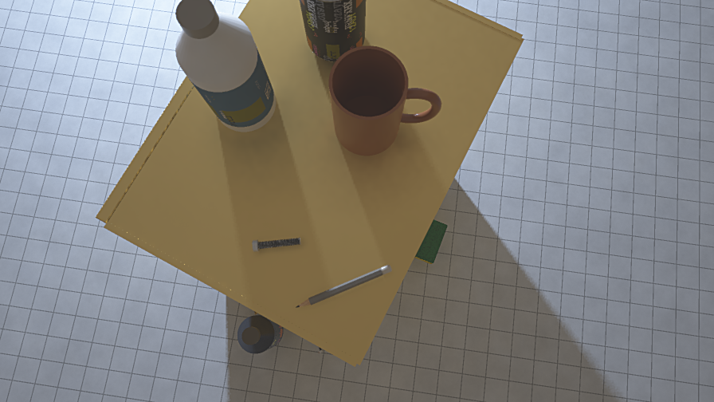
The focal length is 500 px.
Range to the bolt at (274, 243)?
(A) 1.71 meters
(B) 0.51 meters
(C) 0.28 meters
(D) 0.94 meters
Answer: (B)
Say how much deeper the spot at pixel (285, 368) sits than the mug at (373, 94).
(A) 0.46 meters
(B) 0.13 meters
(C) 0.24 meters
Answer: (A)
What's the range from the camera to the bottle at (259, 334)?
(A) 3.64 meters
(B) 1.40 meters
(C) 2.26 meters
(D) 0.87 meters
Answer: (D)
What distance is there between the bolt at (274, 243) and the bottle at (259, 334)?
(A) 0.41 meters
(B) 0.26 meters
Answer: (A)
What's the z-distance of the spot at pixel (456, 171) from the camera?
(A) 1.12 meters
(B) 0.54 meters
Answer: (B)
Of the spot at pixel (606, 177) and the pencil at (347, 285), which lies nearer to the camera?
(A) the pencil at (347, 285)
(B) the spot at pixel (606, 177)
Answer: (A)
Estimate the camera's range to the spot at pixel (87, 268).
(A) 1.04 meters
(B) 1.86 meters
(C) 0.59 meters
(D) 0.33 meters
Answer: (A)
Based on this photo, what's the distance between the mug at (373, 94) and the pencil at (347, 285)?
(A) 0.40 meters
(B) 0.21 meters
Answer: (B)
